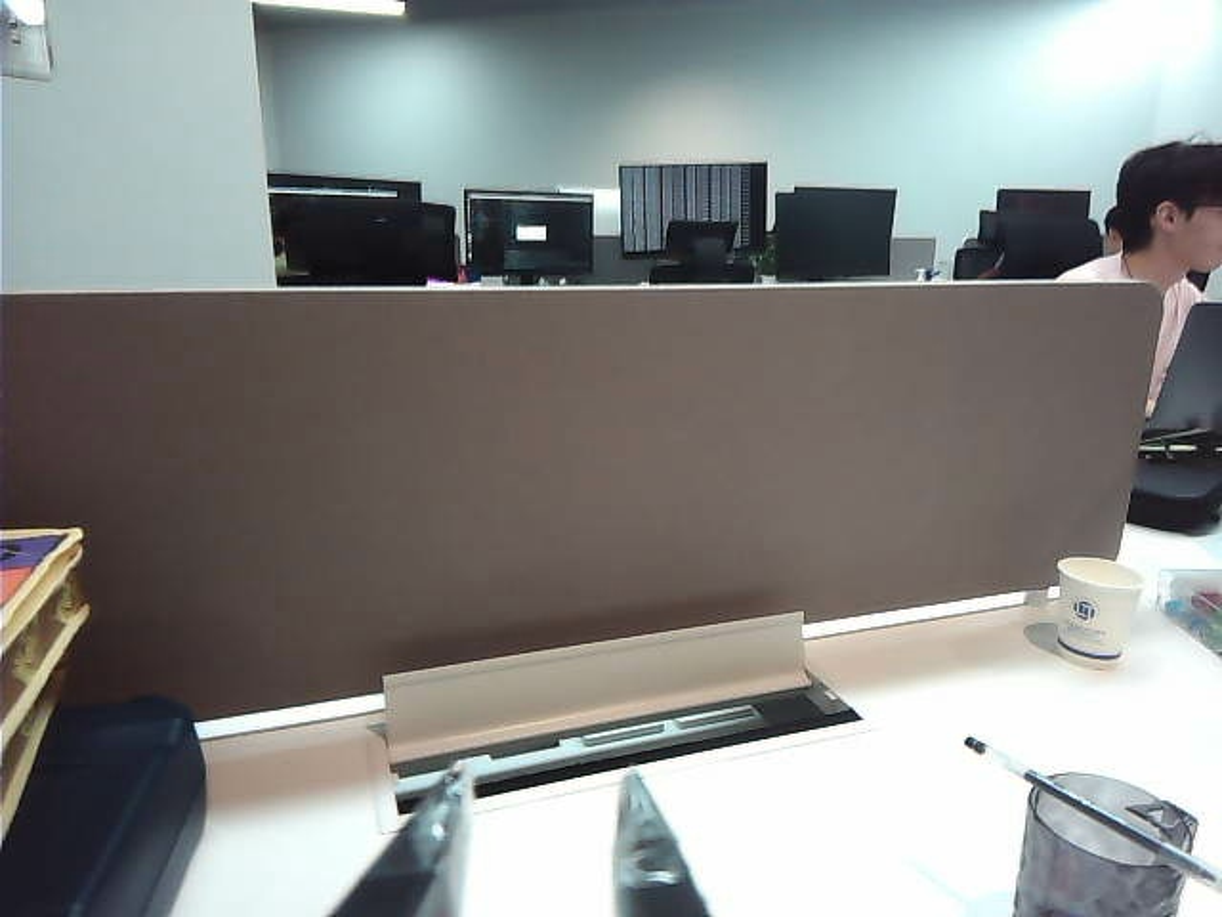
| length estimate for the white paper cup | 10 centimetres. |
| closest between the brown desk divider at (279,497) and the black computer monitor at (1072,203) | The brown desk divider. |
